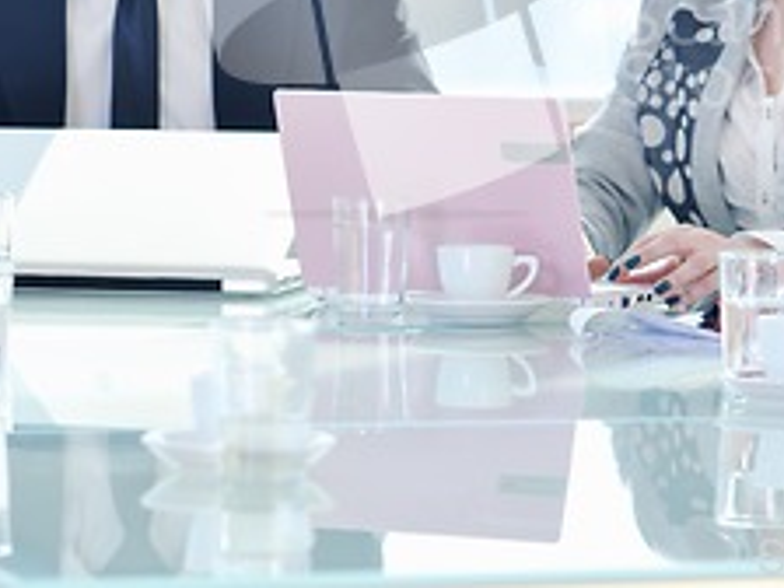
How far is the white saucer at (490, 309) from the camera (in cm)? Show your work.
Opposite edges: (403, 302), (553, 306)
True size ≈ 14.5 cm
Size in the image = √((553 − 403)² + (306 − 302)²) = 150 px
Focal length ≈ 2850 px
Depth = focal length × true size / size in the image = 2850 × 14.5 / 150 = 275.5 cm
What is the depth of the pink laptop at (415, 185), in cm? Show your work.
Opposite edges: (288, 191), (579, 197)
True size ≈ 28.5 cm
Size in the image = √((579 − 288)² + (197 − 191)²) = 291 px
Depth = focal length × true size / size in the image = 2850 × 28.5 / 291 = 279.1 cm
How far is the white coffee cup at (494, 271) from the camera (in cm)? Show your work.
Opposite edges: (437, 270), (539, 270)
True size ≈ 10.0 cm
Size in the image = 539 − 437 = 102 px
Depth = focal length × true size / size in the image = 2850 × 10.0 / 102 = 279.4 cm
